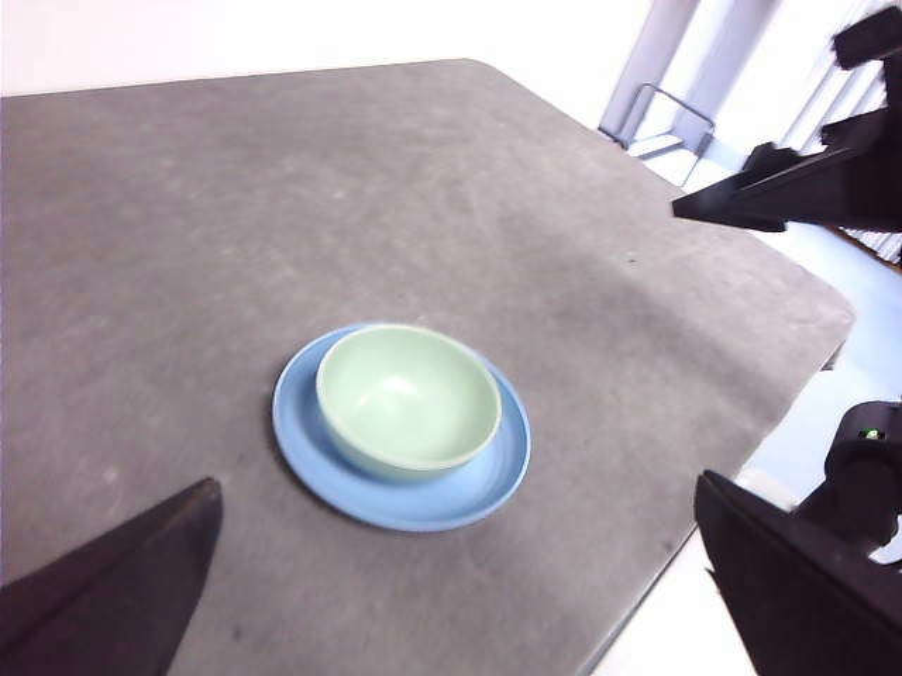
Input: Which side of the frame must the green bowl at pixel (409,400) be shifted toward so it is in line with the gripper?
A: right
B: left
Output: A: right
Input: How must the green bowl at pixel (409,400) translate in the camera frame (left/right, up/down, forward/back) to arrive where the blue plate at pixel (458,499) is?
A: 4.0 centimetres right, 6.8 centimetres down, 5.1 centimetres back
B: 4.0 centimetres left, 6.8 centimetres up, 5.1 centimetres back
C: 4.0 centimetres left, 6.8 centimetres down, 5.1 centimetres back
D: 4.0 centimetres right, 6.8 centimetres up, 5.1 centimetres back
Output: A: 4.0 centimetres right, 6.8 centimetres down, 5.1 centimetres back
